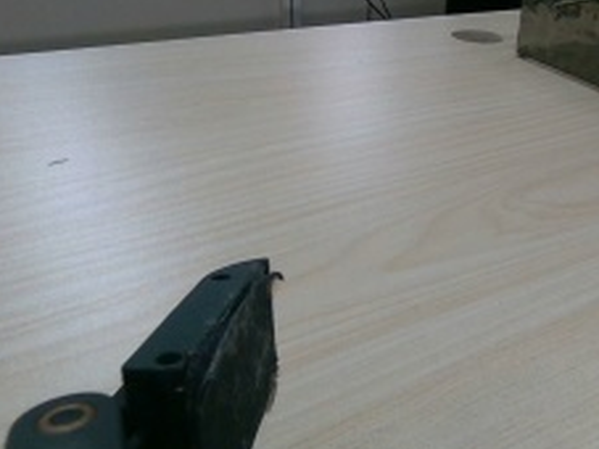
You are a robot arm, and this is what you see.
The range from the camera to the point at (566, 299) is 7.7 inches.
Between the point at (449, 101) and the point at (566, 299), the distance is 8.5 inches.
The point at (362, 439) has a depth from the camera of 5.9 inches.
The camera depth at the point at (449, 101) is 15.0 inches.
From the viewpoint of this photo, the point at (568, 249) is 8.8 inches away.
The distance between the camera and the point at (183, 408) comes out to 2.6 inches.
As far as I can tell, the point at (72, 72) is 17.2 inches from the camera.
